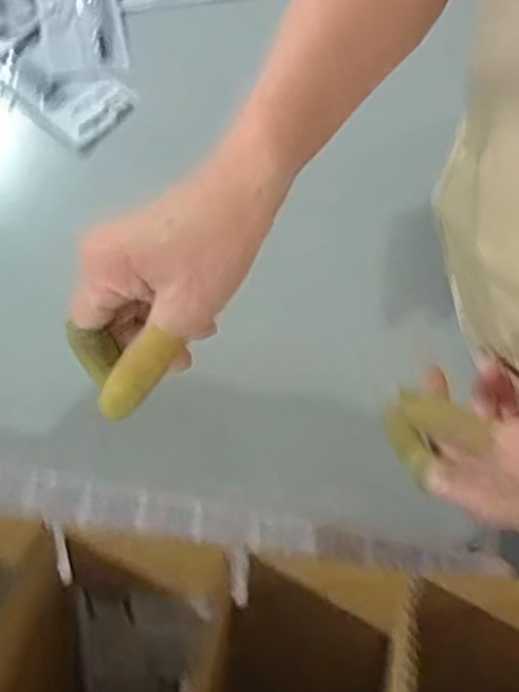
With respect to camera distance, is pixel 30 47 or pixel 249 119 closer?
pixel 249 119

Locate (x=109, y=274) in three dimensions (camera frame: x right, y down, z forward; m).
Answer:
(-0.068, -0.036, 0.340)

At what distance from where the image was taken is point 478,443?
36.5 cm

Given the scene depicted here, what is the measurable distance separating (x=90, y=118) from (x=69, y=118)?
1.9 cm

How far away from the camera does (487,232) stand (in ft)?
1.328

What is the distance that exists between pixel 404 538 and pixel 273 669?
0.109 m

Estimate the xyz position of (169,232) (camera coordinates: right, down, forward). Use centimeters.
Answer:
(-4.1, -5.5, 33.9)

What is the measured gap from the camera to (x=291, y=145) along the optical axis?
0.360m

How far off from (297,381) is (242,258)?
270mm

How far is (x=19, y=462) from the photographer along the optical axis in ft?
1.789

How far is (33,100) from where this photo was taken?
2.187ft

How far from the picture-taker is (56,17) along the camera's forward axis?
686 mm

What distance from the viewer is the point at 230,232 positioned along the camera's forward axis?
0.345 m

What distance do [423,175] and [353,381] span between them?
0.195 metres

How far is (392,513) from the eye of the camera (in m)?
0.510

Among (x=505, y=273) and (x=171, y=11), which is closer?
(x=505, y=273)

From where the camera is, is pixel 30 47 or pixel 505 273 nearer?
pixel 505 273

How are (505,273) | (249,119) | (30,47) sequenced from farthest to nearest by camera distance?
(30,47)
(505,273)
(249,119)

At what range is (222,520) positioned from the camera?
20.04 inches

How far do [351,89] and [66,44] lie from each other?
41.0cm

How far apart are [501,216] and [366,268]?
255mm

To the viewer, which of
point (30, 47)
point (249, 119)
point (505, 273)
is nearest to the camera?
point (249, 119)

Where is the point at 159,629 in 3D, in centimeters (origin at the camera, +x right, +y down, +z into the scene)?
(-4.9, 14.2, 42.1)
